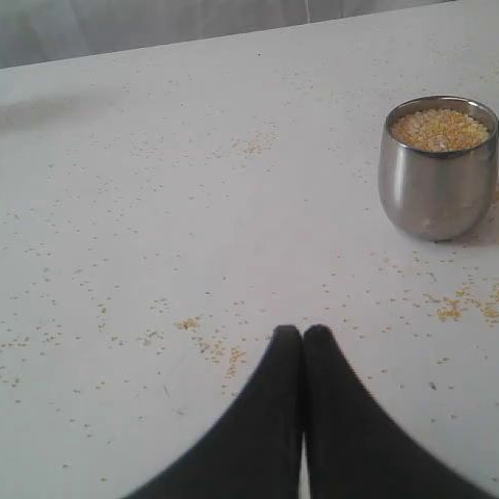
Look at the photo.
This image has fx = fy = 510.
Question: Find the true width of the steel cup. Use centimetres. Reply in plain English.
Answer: My estimate is 7.0 centimetres.

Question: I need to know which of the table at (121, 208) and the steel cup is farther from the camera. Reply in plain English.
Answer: the table

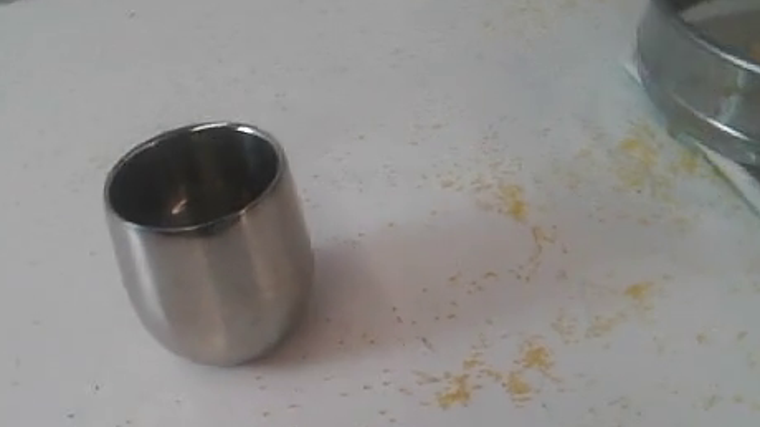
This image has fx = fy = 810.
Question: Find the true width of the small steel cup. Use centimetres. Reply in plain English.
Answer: My estimate is 7.0 centimetres.

